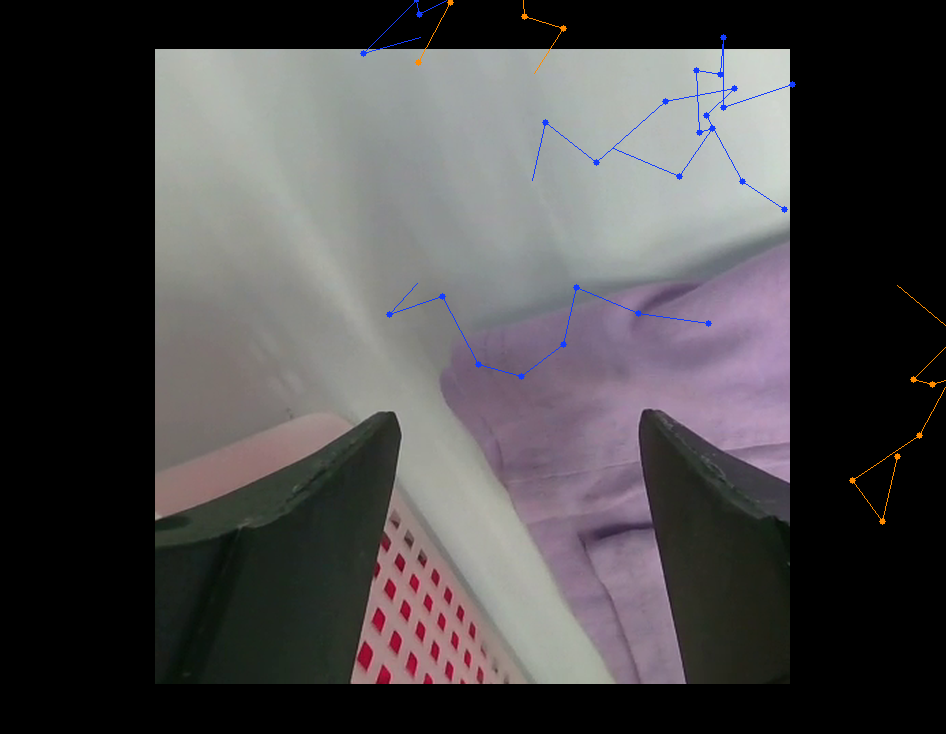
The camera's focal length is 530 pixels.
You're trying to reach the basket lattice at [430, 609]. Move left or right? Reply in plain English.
Hmm, left.
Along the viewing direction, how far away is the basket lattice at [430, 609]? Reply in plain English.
It's 20.0 cm away.
